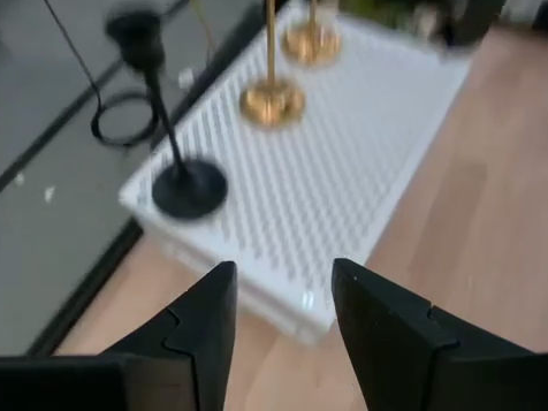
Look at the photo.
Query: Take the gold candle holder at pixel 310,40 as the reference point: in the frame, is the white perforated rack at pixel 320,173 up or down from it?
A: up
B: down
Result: B: down
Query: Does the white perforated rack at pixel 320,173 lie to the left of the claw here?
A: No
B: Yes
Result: A: No
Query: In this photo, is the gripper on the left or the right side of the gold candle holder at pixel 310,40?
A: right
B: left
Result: B: left
